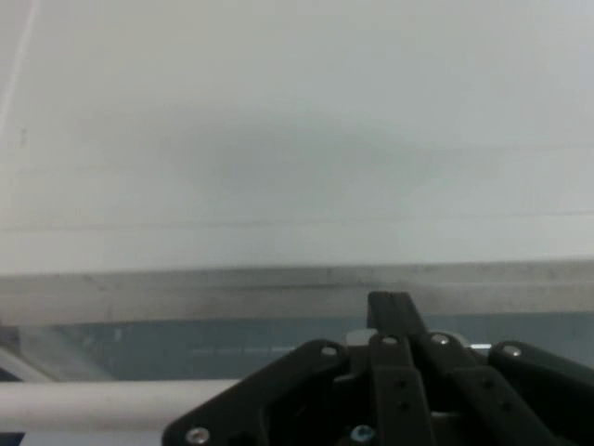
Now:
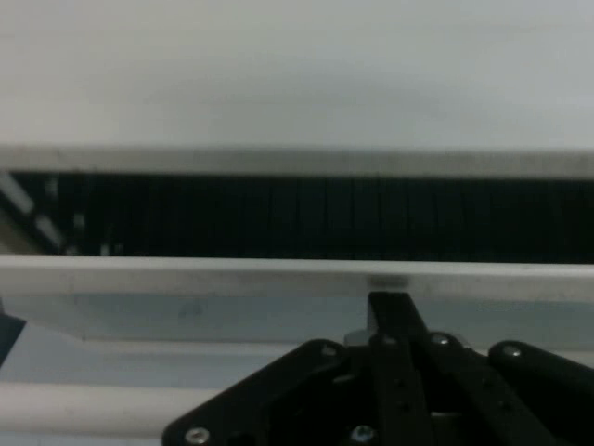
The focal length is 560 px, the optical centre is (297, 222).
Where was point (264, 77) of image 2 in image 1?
[263, 204]
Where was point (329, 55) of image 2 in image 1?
[317, 182]
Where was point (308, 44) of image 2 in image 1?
[299, 172]
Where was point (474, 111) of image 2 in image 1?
[439, 230]
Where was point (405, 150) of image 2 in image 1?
[382, 266]
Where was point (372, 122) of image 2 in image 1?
[354, 241]
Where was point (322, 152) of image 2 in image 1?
[313, 269]
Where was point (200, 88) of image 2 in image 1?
[209, 216]
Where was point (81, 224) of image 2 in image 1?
hidden
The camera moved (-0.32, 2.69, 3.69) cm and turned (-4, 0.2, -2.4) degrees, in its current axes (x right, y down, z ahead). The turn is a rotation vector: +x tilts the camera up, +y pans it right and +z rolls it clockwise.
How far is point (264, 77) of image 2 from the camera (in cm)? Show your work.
Same point in image 1: (263, 204)
Lens distortion: small
Without the rotation = (263, 204) rotated by (4, -0.2, 2.4) degrees = (262, 163)
Disparity in y = 163 − 77 = 86 px
Pixels from centre = 163 − 222 = -59 px
Depth = (focal length × move down − pixels from centre × move ahead) ÷ disparity = (560 × 2.69 − (-59) × 3.69) ÷ 86 = (1506.4 − (-217.71)) ÷ 86 = 1724.11 ÷ 86 = 20.0 cm
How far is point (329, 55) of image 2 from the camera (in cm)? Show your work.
Same point in image 1: (317, 182)
Lens distortion: small
Without the rotation = (317, 182) rotated by (4, -0.2, 2.4) degrees = (318, 143)
Disparity in y = 143 − 55 = 88 px
Pixels from centre = 143 − 222 = -79 px
Depth = (focal length × move down − pixels from centre × move ahead) ÷ disparity = (560 × 2.69 − (-79) × 3.69) ÷ 88 = (1506.4 − (-291.51)) ÷ 88 = 1797.91 ÷ 88 = 20.4 cm
